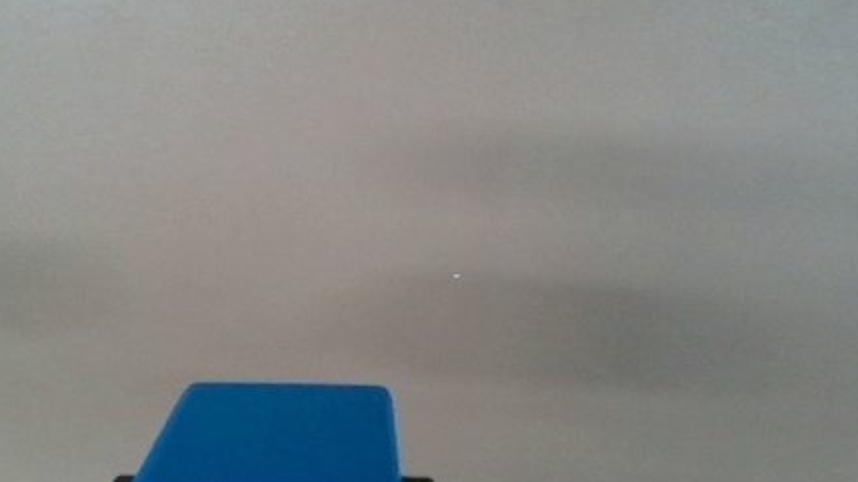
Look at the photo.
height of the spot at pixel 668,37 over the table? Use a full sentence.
Relative to the table, the height of the spot at pixel 668,37 is 0.0cm.
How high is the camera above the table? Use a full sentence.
The camera is 40.4cm above the table.
